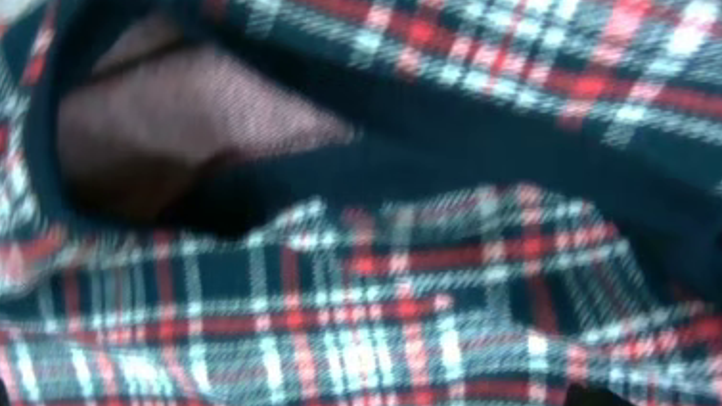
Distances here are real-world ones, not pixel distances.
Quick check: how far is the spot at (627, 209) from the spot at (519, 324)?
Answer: About 4.5 centimeters.
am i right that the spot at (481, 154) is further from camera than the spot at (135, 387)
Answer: No.
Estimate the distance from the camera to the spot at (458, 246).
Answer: About 19.0 centimeters.
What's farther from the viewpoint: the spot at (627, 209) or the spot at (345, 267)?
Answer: The spot at (345, 267).
